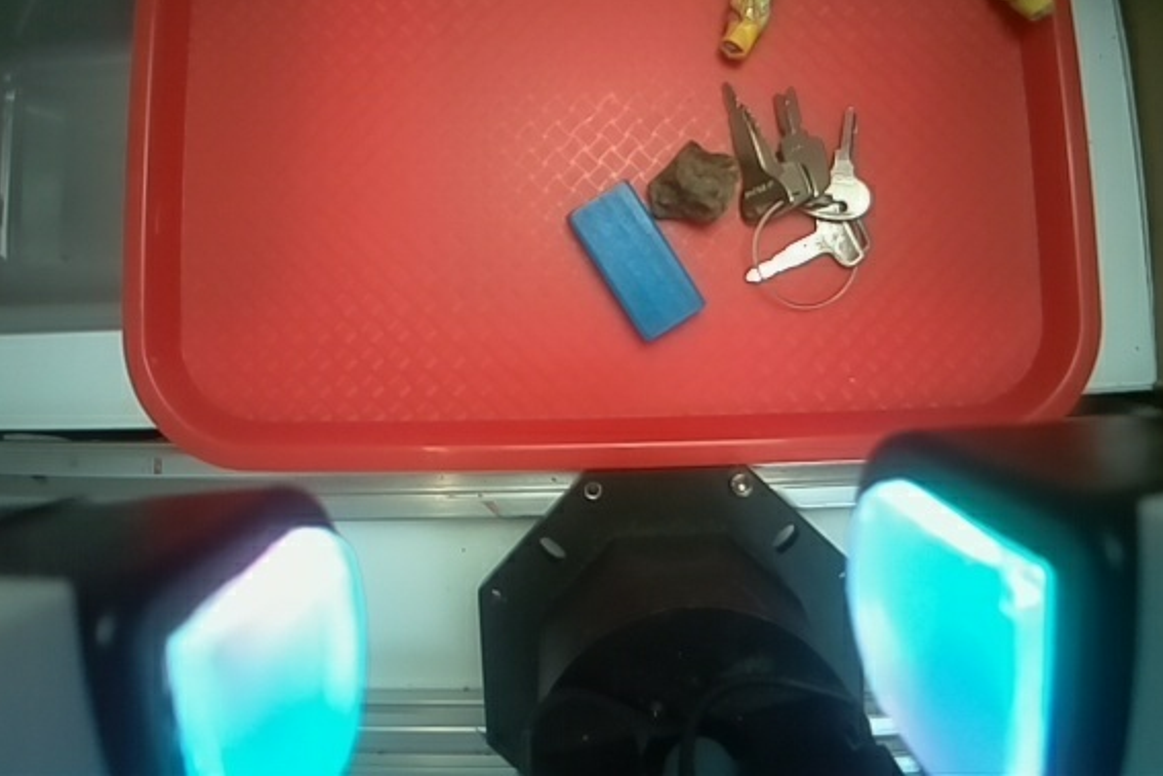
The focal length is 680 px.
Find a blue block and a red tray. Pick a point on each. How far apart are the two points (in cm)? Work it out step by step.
Blue block: at (636, 265), depth ≈ 27.4 cm
Red tray: at (359, 101), depth ≈ 29.0 cm
Offset in the image plane ≈ 13.9 cm
Depth offset = 29.0 - 27.4 = 1.6 cm
Distance = √(offset in the image plane² + depth offset²) = √(13.9² + 1.6²) = 14.0 cm
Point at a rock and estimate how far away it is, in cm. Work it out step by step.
Pixel: (694, 183)
Opposite edges: (669, 164), (722, 212)
Size in the image = √((722 - 669)² + (212 - 164)²) = 72 px
Actual size ≈ 2.8 cm
Distance from the camera = focal length · actual size / size in the image = 680 · 2.8 / 72 = 26.4 cm
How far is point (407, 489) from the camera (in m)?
0.280
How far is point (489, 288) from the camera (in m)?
0.285
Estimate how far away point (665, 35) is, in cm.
29.4
